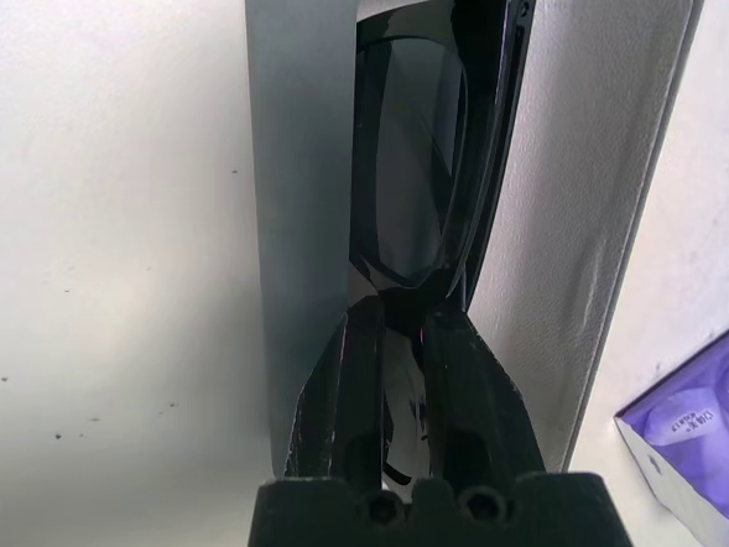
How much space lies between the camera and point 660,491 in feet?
0.844

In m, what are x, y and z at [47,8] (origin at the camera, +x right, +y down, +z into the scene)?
(-0.069, -0.058, 0.104)

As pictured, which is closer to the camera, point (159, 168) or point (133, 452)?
point (159, 168)

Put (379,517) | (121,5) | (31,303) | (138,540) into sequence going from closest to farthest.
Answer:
(379,517) → (121,5) → (31,303) → (138,540)

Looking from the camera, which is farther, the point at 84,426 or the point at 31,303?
the point at 84,426

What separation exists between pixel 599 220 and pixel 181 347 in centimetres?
15.2

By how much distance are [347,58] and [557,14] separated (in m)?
0.073

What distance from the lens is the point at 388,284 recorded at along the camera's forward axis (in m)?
0.125

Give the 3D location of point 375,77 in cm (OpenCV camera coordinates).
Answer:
(0.3, -4.6, 11.4)

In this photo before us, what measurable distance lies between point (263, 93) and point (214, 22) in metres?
0.022

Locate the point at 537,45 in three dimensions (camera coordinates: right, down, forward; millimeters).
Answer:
(51, -67, 143)

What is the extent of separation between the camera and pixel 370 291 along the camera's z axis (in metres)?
0.130

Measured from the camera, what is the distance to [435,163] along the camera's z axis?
110mm

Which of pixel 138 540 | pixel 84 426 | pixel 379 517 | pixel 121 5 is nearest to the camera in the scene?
pixel 379 517

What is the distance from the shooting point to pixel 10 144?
11.2cm

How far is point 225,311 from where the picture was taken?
0.485ft

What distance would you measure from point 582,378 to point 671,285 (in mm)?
54

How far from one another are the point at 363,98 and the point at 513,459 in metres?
0.086

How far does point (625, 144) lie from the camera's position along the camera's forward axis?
0.556 ft

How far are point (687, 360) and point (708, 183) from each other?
0.092 meters

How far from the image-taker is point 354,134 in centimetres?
12.1

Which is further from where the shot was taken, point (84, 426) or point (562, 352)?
point (562, 352)

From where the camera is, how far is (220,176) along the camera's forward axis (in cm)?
13.1
